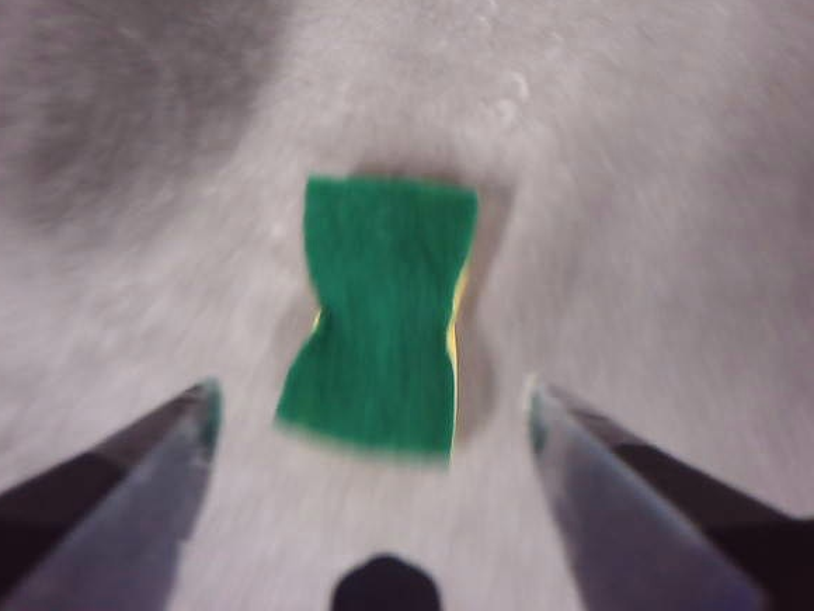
What's the spacing between the jaw tips and the sponge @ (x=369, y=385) in cm? Number only.
10.8
